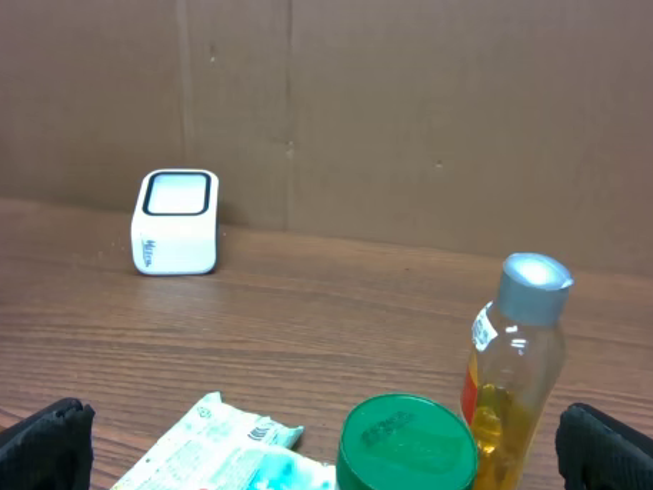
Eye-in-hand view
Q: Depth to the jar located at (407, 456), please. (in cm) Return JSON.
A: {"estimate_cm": 20.7}
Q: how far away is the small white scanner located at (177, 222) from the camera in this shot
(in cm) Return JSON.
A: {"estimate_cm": 50.3}
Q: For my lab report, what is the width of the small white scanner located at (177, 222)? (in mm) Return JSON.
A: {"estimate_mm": 91}
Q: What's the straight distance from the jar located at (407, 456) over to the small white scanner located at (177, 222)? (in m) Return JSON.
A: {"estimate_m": 0.381}
